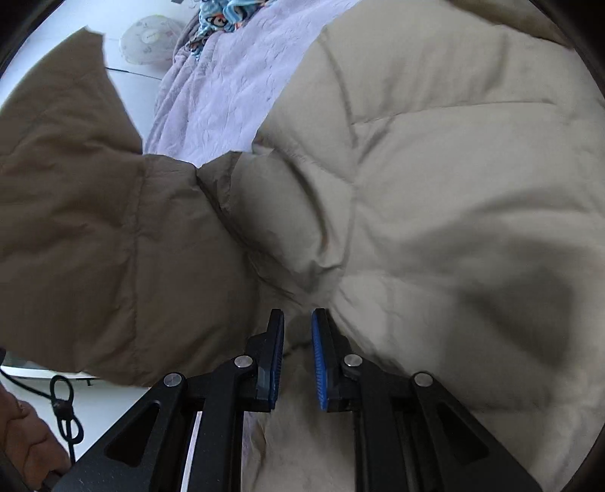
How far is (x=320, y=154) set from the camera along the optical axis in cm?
9.7

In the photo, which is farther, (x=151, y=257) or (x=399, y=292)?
(x=151, y=257)

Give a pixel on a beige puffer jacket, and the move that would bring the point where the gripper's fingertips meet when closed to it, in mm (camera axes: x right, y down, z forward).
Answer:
[435,196], offset (42, -56, -68)

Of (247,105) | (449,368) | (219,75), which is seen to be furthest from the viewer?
(219,75)

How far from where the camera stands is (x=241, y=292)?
134 mm

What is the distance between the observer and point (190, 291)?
0.371ft

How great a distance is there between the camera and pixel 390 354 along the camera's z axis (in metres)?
0.081

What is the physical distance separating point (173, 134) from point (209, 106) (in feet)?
0.445

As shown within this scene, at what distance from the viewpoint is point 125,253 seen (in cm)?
9.3

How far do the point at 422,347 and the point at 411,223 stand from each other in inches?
1.74

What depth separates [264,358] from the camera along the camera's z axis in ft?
0.260

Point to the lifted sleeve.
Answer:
[87, 227]

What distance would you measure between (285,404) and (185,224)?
0.122 meters

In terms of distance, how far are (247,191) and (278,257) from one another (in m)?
0.041

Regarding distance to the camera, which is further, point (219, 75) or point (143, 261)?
point (219, 75)

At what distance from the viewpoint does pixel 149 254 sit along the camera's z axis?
104 millimetres

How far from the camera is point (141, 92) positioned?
1.063 meters

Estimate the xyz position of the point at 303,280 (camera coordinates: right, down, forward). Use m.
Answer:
(0.003, 0.010, 0.112)

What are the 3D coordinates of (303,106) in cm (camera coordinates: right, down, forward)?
(0.3, -7.6, 9.8)
